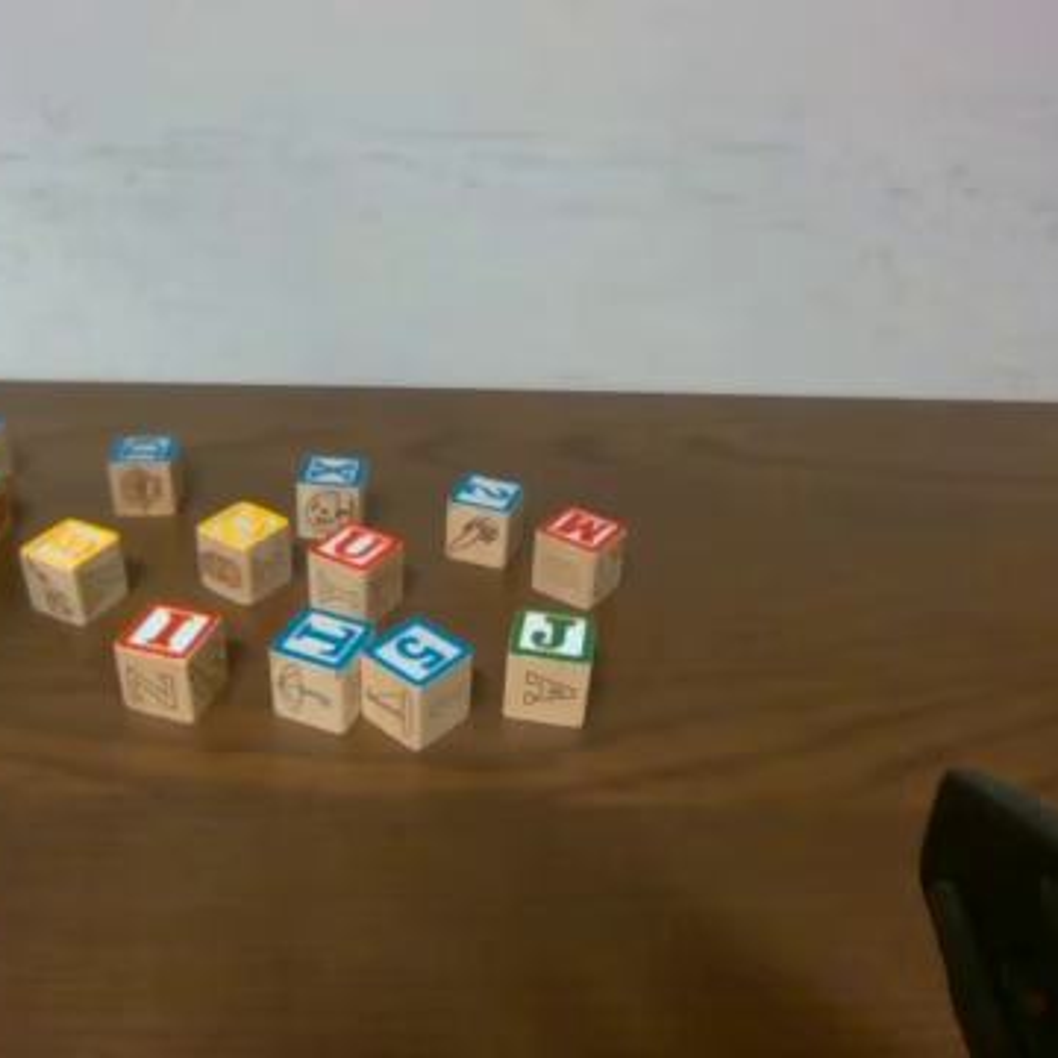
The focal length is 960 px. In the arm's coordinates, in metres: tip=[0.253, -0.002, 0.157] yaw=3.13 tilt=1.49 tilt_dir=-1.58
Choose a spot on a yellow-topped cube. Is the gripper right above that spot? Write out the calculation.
Yellow-topped cube: at (242, 539)
Going straight down, the gripper lands: below the picture
Offset right in the picture ≈ -0.076 m
Offset up in the picture ≈ 0.279 m
Picture right, in the arm's axes = (cos(yaw), sin(yaw)) = (cos(3.13), sin(3.13)) = (-1.000, 0.012)
Picture up, in the arm's axes = (-sin(yaw), cos(yaw)) = (-0.012, -1.000)
Move = offset right × picture right + offset up × picture up = -0.076 × (-1.000, 0.012) + 0.279 × (-0.012, -1.000) = (0.073, -0.280) m
New position = tip + move = (0.253, -0.002) + (0.073, -0.280) = (0.326, -0.282) m
Distance to move = √(0.073² + (-0.280)²) = 0.289 m
Lined up (within 0.02 m)? 0.289 ≥ 0.02, so no
